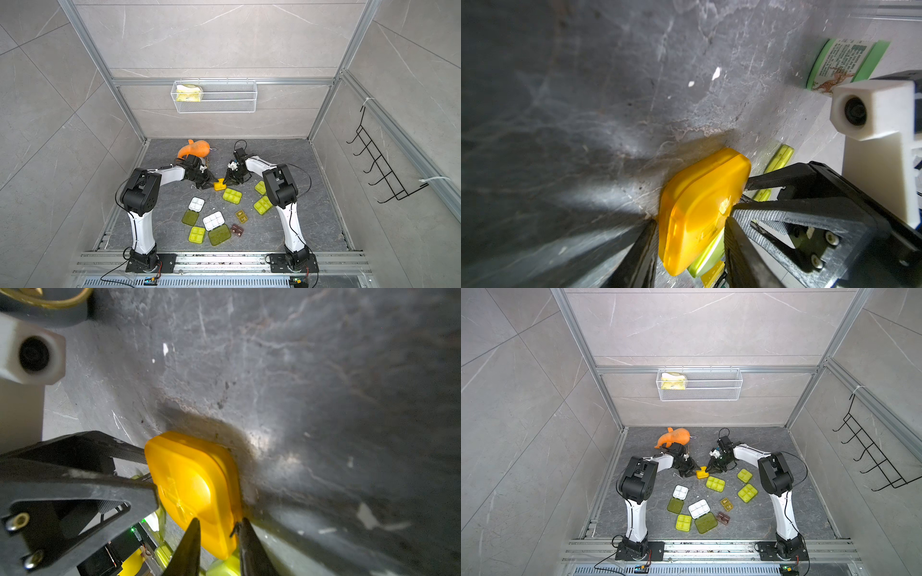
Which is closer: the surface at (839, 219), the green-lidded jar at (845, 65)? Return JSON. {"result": "surface at (839, 219)"}
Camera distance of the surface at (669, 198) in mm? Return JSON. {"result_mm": 81}
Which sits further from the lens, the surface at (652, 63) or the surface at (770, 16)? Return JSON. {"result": "surface at (770, 16)"}
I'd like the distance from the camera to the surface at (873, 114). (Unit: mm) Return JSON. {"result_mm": 98}
